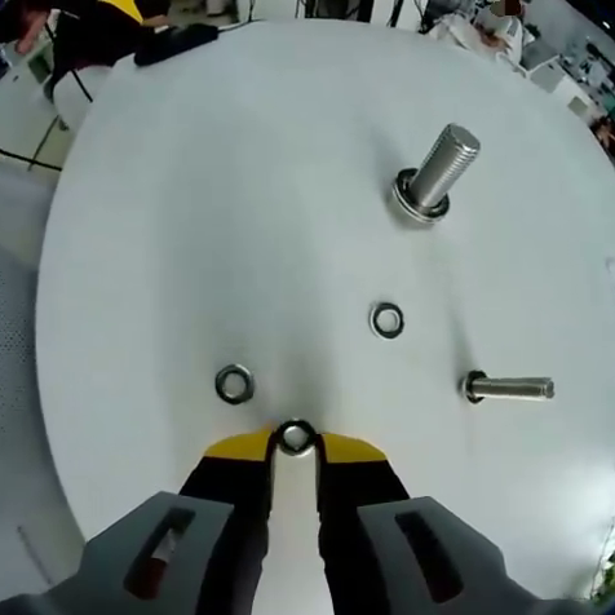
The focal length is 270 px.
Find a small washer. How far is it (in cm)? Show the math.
Position in the image: (235, 384)
Edges: (221, 370), (249, 398)
Size in pixels = sqrt((249 - 221)^2 + (398 - 370)^2) = 40 px
Real size ≈ 1.9 cm
Distance from the camera = focal length * real size / size in pixels = 270 * 1.9 / 40 = 12.8 cm
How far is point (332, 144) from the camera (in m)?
0.154
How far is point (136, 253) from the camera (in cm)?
14.1
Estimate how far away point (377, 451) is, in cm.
8.6
